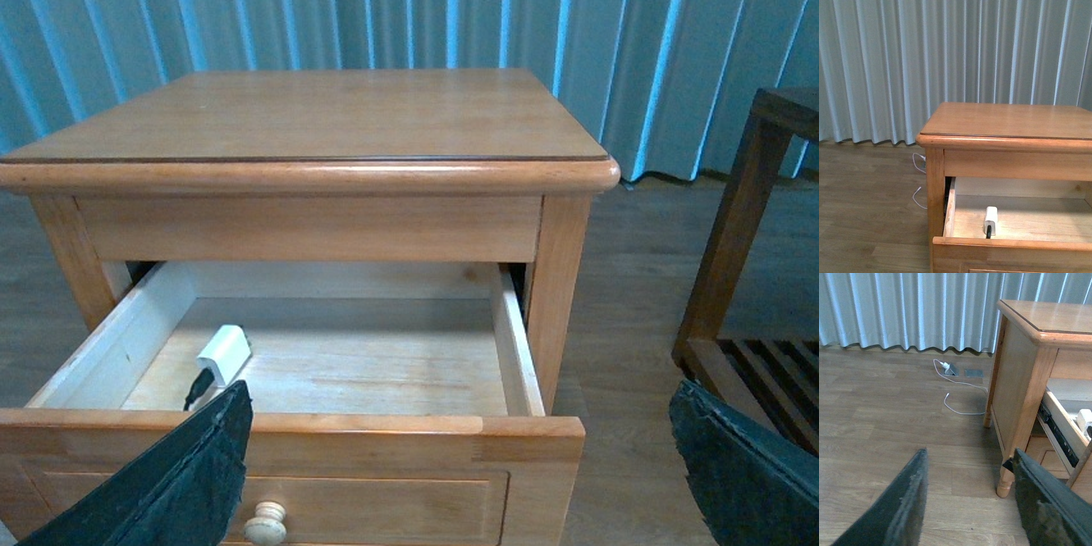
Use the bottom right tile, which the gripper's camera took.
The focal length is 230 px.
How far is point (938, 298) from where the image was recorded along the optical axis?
1.583 meters

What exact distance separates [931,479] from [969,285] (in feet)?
4.415

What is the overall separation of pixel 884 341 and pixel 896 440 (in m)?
1.073

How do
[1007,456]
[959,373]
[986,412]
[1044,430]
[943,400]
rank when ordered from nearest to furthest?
1. [1044,430]
2. [1007,456]
3. [986,412]
4. [943,400]
5. [959,373]

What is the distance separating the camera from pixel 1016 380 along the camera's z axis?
580mm

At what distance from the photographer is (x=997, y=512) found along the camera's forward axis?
2.180 feet

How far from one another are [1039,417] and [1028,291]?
1.356 meters

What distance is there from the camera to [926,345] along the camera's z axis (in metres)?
1.768

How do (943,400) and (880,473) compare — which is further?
(943,400)

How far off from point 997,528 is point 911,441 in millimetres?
454

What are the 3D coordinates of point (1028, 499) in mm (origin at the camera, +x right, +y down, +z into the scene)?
(26, 33, 82)

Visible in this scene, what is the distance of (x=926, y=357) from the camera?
5.584 feet

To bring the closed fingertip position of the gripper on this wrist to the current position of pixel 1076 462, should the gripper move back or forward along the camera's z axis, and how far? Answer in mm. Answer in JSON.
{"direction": "forward", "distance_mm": 269}

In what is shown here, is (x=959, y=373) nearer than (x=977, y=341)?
Yes

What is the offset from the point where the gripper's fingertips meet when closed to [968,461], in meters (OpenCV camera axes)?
(0.045, 0.167, 0.735)

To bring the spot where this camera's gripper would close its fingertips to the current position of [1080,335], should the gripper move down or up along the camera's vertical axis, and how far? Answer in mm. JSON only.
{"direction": "up", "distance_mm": 154}

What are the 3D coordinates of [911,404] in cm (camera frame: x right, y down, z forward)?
(-22.6, -2.7, 113.9)

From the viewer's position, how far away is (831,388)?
1.222m

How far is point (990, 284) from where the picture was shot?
1.544 metres

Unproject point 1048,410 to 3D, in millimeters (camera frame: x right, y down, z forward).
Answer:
(192, 3, 478)

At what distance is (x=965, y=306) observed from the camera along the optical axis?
160.9 cm

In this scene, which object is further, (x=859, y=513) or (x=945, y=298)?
(x=945, y=298)

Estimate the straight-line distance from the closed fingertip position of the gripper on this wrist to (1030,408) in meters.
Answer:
0.434

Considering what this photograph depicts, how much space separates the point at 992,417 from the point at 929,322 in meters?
1.033

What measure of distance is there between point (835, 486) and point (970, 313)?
4.671ft

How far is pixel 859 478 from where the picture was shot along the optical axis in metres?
0.732

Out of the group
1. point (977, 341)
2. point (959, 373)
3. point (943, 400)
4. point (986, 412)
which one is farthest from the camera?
point (977, 341)
